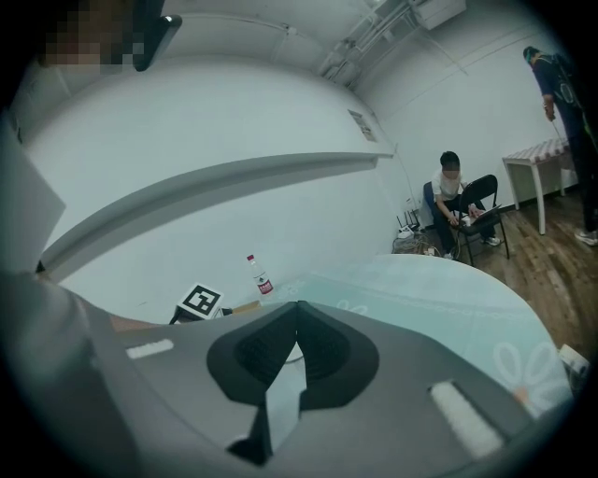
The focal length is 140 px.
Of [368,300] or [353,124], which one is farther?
[353,124]

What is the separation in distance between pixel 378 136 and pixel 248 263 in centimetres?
271.4

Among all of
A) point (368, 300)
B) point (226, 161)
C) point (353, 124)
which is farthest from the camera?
point (353, 124)

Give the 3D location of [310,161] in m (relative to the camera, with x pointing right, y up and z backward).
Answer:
(0.105, 0.675, -1.166)

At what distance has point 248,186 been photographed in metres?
0.892

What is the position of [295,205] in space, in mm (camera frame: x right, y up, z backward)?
(-24, 234, -1051)

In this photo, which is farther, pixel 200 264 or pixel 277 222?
pixel 277 222

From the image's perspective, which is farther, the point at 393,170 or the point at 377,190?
the point at 393,170

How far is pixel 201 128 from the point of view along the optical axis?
0.626 metres

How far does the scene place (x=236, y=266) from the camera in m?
0.777

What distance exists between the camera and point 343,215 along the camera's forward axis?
4.253 ft

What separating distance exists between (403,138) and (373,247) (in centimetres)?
215.6

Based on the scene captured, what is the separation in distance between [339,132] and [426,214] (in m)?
2.099

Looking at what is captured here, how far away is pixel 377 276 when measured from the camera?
0.440 meters

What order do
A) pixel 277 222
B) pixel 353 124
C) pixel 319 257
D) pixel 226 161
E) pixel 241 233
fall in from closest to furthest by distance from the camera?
pixel 226 161 < pixel 241 233 < pixel 277 222 < pixel 319 257 < pixel 353 124

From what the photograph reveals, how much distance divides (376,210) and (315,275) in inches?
54.41

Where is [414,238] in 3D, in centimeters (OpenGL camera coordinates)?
(139.1, -2.2, -142.3)

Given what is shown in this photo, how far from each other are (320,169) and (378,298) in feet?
4.043

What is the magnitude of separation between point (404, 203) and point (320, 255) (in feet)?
6.760

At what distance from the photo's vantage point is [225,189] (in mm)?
815

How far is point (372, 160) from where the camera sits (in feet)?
6.123

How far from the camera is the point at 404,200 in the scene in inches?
82.79

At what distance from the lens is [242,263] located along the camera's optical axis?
795 millimetres
